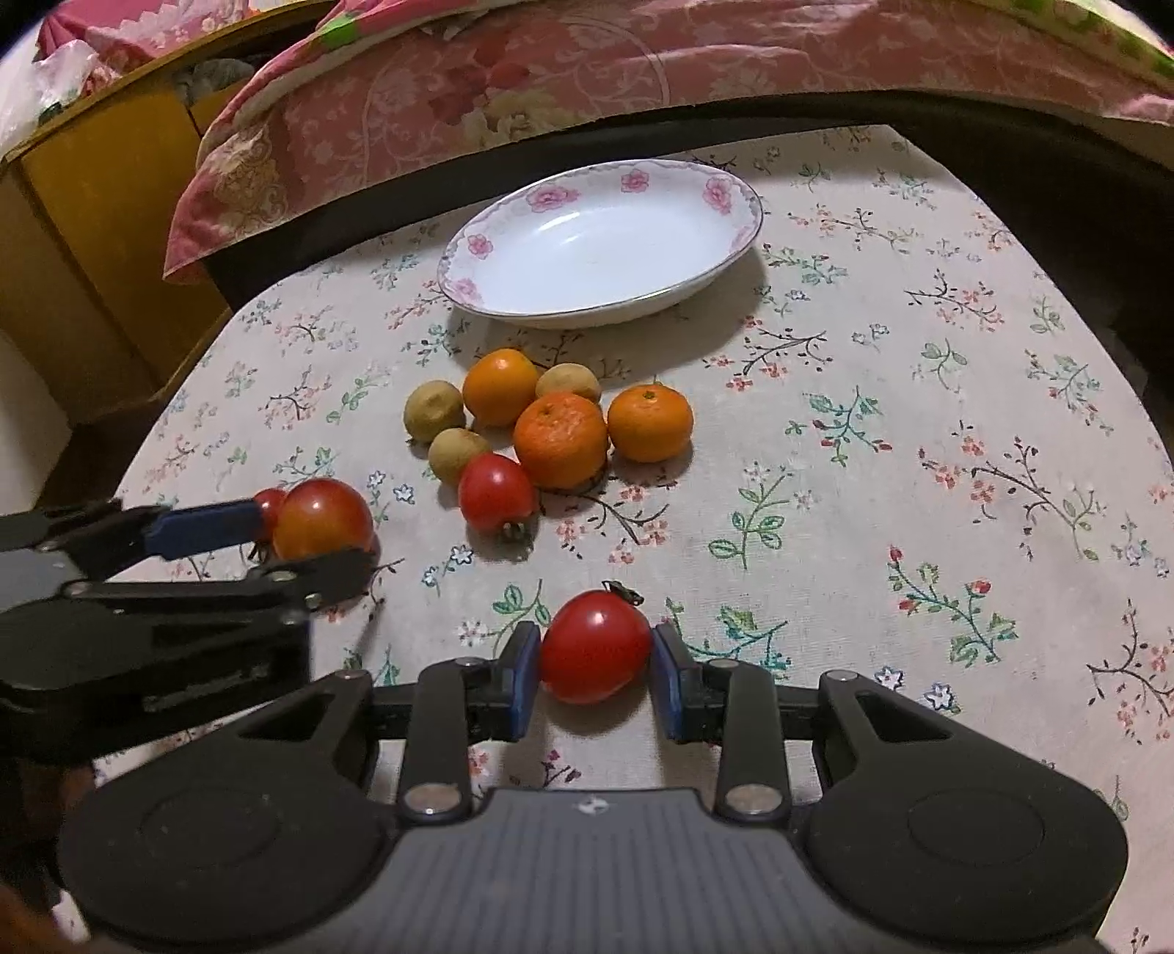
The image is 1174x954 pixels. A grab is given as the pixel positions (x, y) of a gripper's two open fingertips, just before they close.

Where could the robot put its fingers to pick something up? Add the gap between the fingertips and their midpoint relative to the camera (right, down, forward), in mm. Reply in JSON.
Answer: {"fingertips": [[507, 452], [654, 492]], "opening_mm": 66, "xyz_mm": [-7, -16, 209]}

